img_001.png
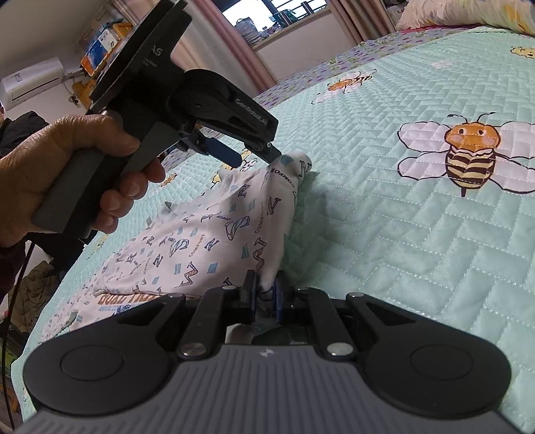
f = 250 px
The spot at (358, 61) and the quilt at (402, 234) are 814 millimeters apart.
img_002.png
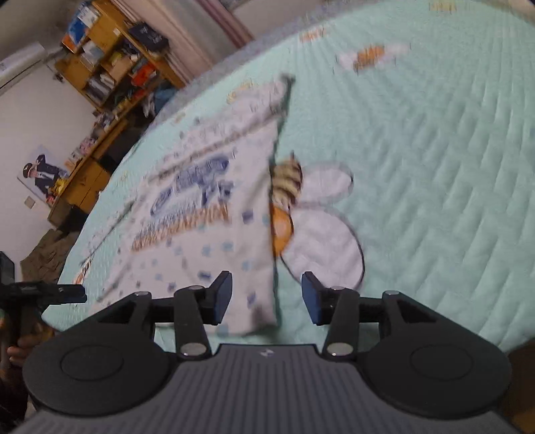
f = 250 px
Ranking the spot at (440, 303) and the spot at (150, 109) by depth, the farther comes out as the spot at (150, 109).
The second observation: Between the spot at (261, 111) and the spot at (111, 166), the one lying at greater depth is the spot at (111, 166).
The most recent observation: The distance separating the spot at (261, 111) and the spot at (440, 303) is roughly 368 millimeters.
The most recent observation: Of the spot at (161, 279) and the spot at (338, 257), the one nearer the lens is the spot at (338, 257).
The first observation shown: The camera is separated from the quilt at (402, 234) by 127 millimeters.
